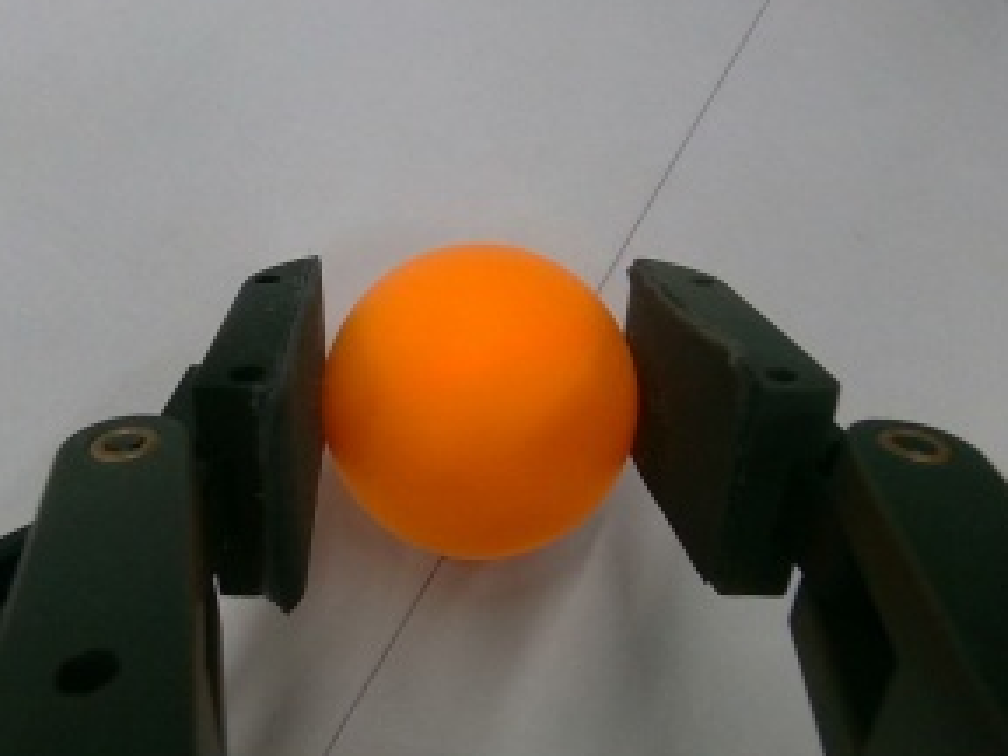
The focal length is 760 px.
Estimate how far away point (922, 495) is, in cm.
6.9
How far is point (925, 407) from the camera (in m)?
0.128
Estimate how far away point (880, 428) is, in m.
0.078
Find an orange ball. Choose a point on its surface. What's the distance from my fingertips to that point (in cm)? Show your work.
Where the fingertips would meet: pixel (460, 356), depth ≈ 10.8 cm
Orange ball: pixel (481, 397), depth ≈ 8.3 cm
Ahead = object depth − fingertip depth = 8.3 − 10.8 = -2.5 cm
Right of the fingertips ≈ 0.1 cm
Down from the fingertips ≈ 0.6 cm
Distance = √(ahead² + right² + down²) = √((-2.5)² + 0.1² + 0.6²) = 2.6 cm
